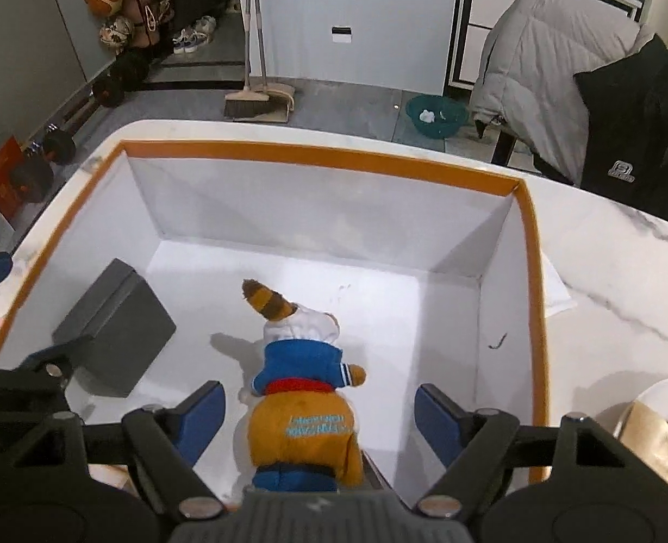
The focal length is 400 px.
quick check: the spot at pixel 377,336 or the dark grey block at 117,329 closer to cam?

The nearer one is the dark grey block at 117,329.

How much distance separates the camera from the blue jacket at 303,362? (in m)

That's 0.234 metres.

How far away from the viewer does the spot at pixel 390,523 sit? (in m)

Close to 0.050 metres.

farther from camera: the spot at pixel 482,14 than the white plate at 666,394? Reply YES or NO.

YES

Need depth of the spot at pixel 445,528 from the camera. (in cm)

The depth is 4.9 centimetres.

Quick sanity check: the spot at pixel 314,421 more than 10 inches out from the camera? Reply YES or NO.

NO

